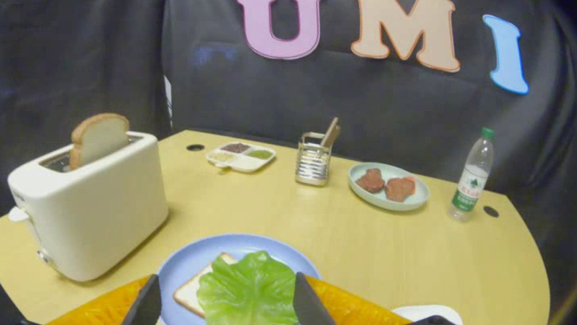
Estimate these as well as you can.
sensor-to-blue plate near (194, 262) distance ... 31 centimetres
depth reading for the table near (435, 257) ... 39 centimetres
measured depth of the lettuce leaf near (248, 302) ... 25 centimetres
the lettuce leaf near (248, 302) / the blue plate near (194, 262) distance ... 11 centimetres
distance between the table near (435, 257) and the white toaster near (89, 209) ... 54 centimetres
